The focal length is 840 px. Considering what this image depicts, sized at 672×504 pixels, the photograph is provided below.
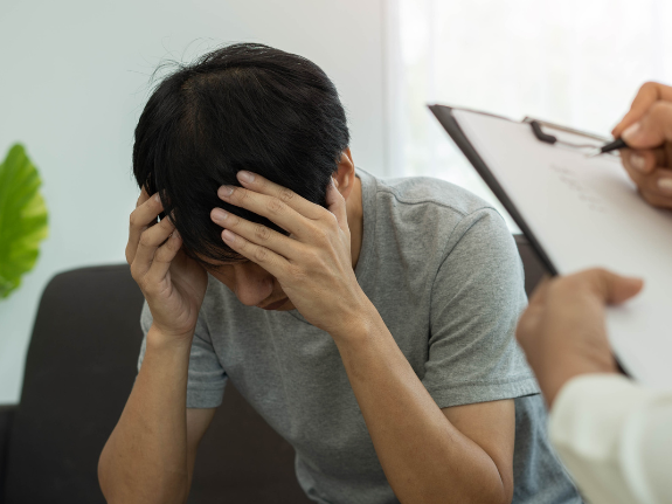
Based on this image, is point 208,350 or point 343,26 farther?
point 343,26

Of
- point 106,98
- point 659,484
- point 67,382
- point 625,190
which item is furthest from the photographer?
point 106,98

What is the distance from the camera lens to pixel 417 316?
3.27 ft

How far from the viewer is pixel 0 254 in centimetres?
227

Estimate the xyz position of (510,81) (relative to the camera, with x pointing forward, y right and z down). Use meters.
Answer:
(2.44, 0.51, -0.50)

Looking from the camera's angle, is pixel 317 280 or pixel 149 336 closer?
pixel 317 280

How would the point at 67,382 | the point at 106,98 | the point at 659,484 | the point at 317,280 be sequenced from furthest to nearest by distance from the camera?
the point at 106,98
the point at 67,382
the point at 317,280
the point at 659,484

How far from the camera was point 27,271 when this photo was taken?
2.33 metres

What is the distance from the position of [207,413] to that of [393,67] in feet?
5.68

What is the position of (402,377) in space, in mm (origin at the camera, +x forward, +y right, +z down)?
(832, 66, 124)

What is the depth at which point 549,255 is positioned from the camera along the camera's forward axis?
1.39 ft

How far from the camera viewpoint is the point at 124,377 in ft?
5.36

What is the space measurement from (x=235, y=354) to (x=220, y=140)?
0.39 m

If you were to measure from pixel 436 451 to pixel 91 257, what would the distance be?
6.16ft

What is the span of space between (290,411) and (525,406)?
0.30 m

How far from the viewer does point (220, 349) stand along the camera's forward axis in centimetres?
113

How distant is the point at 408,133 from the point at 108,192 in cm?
92

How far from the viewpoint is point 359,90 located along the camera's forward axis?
2649mm

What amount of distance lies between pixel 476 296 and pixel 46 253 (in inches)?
72.8

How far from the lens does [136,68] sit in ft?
8.32

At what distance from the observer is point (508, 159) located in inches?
19.7

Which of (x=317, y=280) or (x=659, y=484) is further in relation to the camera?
(x=317, y=280)

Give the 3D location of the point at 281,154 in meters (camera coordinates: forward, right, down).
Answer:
(0.84, -0.05, -0.10)
